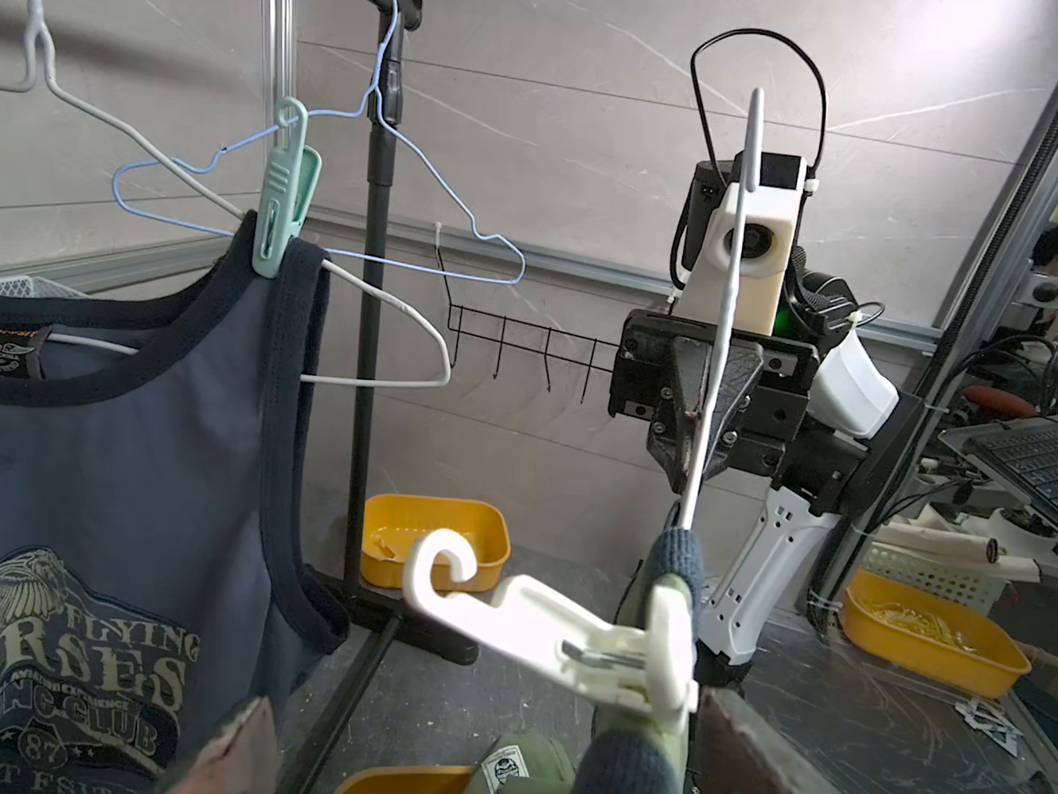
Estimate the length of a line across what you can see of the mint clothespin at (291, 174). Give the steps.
True size ≈ 7.4 cm
Endpoints: (270, 277), (305, 108)
Size in pixels = √((305 - 270)² + (277 - 108)²) = 173 px
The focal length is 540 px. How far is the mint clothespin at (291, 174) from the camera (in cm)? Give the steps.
Depth = focal length × true size / size in pixels = 540 × 7.4 / 173 = 23.1 cm
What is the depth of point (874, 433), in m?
0.52
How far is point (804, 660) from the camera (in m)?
0.84
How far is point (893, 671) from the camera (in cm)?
85.1
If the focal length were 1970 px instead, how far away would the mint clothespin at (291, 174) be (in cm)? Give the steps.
Depth = focal length × true size / size in pixels = 1970 × 7.4 / 173 = 84.3 cm
